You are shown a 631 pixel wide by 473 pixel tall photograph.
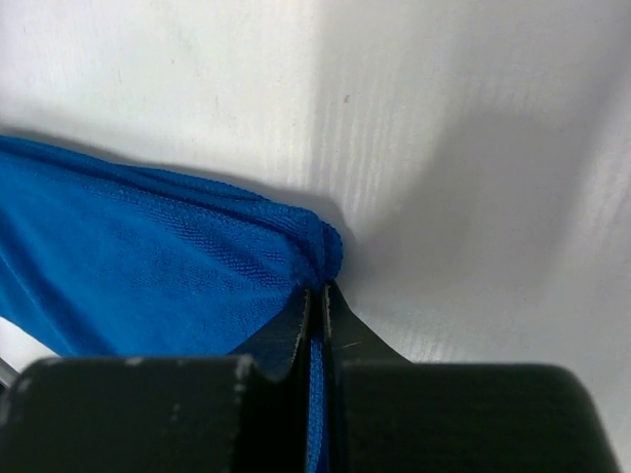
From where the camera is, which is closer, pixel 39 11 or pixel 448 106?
pixel 448 106

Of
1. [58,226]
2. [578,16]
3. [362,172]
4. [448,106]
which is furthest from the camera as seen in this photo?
[58,226]

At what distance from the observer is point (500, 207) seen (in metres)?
0.107

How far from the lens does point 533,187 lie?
10.1cm

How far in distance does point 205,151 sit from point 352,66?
71mm

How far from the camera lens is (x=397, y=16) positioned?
0.105 metres

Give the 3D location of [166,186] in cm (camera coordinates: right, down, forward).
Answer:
(-6.3, -2.1, 17.1)

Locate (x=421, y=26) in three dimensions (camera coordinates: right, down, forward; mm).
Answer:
(27, -54, 102)

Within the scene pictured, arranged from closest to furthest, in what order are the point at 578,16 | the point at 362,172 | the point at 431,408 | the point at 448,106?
the point at 431,408
the point at 578,16
the point at 448,106
the point at 362,172

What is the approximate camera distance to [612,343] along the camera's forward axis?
4.04 inches

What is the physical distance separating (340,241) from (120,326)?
0.162m

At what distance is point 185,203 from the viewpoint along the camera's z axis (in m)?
0.163

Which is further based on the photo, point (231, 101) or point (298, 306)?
point (231, 101)

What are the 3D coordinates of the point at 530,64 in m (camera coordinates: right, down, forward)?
(0.050, -0.040, 0.092)

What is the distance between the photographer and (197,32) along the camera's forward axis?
142 mm

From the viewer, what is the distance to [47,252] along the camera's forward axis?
0.236 meters

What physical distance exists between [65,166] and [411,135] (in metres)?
0.177

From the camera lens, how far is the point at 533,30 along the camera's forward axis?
0.295 ft

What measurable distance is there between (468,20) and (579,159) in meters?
0.043

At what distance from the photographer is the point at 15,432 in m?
0.032

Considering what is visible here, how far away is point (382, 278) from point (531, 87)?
7.1cm

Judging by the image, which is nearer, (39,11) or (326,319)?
(326,319)

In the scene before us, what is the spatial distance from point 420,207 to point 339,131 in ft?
0.113
